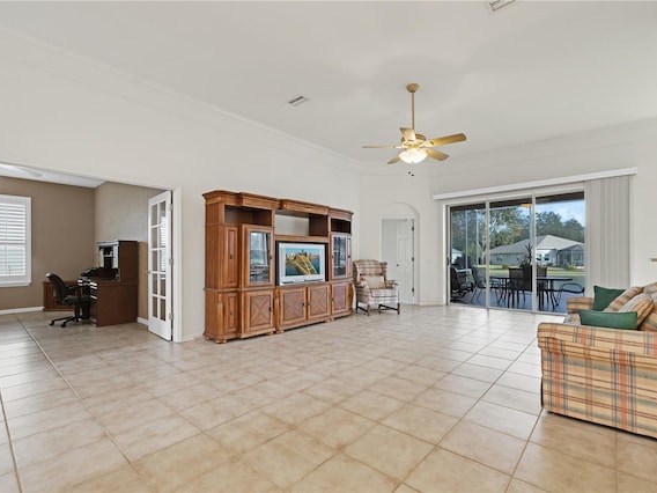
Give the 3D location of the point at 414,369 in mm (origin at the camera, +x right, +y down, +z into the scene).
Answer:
(896, 1270, 3377)

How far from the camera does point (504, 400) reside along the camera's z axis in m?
2.65

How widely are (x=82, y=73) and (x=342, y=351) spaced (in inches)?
169

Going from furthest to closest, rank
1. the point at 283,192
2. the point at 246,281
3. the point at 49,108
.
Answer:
1. the point at 283,192
2. the point at 246,281
3. the point at 49,108

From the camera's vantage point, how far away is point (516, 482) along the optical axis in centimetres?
170

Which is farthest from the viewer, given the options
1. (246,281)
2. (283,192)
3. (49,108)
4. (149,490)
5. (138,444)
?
(283,192)

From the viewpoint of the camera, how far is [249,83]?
416 centimetres

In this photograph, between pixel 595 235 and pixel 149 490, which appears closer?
pixel 149 490

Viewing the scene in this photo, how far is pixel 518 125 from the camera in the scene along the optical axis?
5.35m

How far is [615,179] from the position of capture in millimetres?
5297

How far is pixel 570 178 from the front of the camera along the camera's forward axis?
18.7 ft

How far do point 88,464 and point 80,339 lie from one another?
140 inches

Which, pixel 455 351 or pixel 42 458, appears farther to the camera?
pixel 455 351

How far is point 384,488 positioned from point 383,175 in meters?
6.64

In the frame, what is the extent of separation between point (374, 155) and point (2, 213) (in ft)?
25.2

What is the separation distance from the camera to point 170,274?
464cm

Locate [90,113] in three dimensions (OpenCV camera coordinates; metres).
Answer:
(-2.64, -1.48, 3.80)

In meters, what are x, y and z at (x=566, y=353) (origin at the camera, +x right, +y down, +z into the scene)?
(1.73, 0.77, 2.33)

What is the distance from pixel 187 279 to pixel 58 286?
2868 mm

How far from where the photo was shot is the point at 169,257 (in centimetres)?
463

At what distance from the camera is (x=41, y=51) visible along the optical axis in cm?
346

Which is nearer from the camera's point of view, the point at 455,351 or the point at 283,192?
the point at 455,351

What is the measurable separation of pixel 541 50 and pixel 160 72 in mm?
4236
